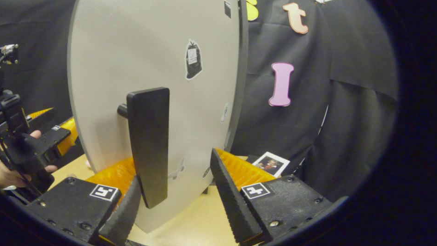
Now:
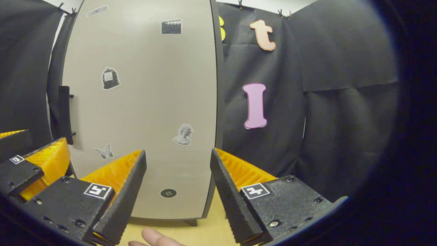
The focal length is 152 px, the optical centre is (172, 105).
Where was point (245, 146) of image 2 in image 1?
[266, 123]
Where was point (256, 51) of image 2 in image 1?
[288, 32]
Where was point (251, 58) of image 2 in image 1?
[282, 39]
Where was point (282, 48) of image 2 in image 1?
[314, 33]
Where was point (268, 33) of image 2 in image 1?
[301, 16]
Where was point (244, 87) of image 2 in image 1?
[273, 65]
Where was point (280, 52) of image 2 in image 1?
[312, 36]
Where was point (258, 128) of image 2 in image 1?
[282, 107]
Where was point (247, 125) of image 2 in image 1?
[271, 102]
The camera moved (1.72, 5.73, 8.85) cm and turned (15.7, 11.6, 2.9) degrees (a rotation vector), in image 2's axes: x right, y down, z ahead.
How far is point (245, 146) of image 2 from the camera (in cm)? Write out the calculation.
In image 1: (266, 123)
Lens distortion: too large to triangulate
Depth ≈ 82.3 cm
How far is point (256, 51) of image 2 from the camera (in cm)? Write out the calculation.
In image 1: (288, 32)
Lens distortion: too large to triangulate
Depth ≈ 88.2 cm
